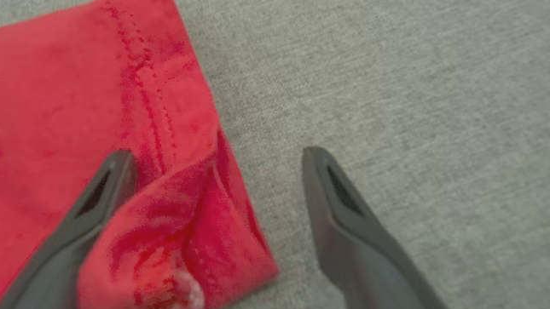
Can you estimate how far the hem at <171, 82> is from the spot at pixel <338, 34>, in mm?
66 mm
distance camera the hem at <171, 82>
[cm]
10.9 cm
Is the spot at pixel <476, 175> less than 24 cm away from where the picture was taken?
yep
